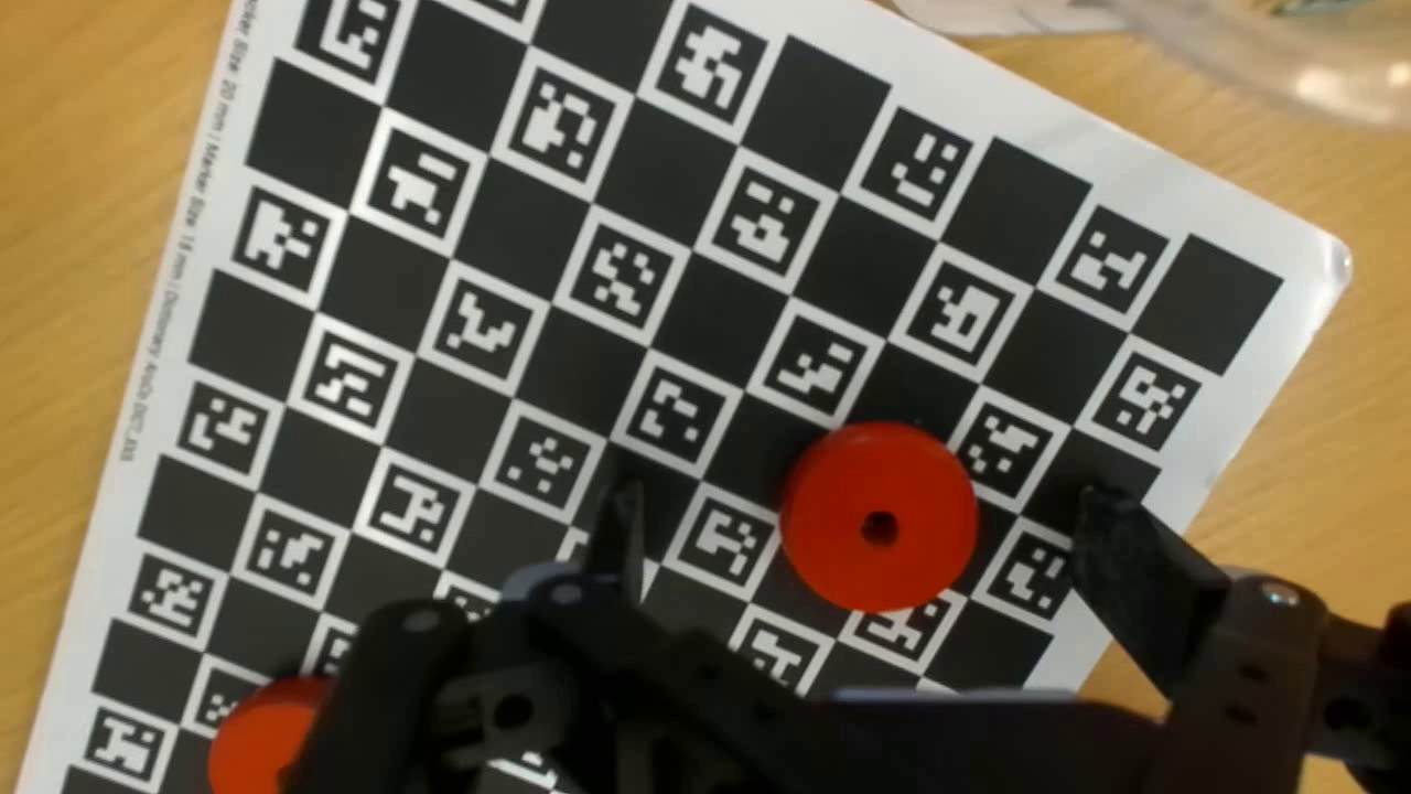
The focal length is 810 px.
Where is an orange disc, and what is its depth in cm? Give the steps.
Pixel: (879, 568)
Endpoints: (779, 518), (978, 518)
Apparent span = 978 − 779 = 199 px
Real span ≈ 3.7 cm
Depth = focal length × real span ÷ apparent span = 810 × 3.7 ÷ 199 = 15.1 cm
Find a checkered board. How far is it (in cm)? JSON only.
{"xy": [1311, 259], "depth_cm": 14.6}
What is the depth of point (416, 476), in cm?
16.0
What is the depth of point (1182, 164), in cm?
14.3
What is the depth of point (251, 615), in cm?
16.9
